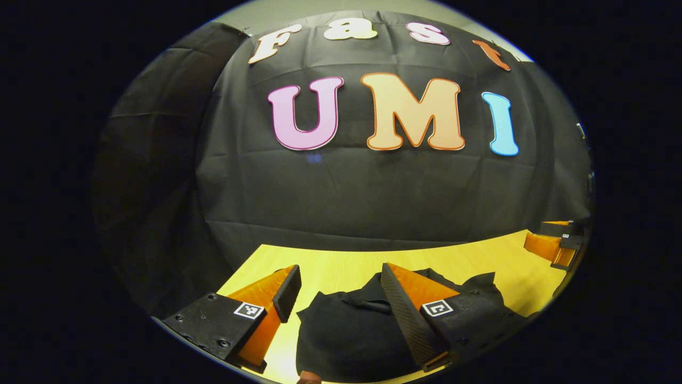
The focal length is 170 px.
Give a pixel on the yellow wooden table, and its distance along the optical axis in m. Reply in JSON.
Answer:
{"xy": [330, 266], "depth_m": 0.400}

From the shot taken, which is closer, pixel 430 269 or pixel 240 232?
pixel 430 269

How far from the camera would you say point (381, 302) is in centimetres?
24.7

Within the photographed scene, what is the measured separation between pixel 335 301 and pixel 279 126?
633 mm

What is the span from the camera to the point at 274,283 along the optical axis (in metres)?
0.100

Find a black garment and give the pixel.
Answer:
(347, 335)

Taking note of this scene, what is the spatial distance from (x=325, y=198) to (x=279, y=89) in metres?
0.519

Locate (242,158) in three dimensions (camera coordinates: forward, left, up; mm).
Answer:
(595, 407, 164)

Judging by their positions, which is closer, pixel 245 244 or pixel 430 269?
pixel 430 269

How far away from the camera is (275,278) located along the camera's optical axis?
0.357 feet

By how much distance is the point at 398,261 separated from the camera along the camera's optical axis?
0.410m

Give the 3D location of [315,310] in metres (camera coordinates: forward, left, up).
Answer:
(0.244, 0.048, -0.251)

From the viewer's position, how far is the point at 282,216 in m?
0.628

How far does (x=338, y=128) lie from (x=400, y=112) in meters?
0.213

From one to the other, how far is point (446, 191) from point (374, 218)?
0.281 m

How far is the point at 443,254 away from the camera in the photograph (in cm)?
41.1

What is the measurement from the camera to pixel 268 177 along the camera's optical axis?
60.1 cm

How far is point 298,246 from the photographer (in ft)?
2.124

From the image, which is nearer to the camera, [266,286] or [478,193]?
[266,286]
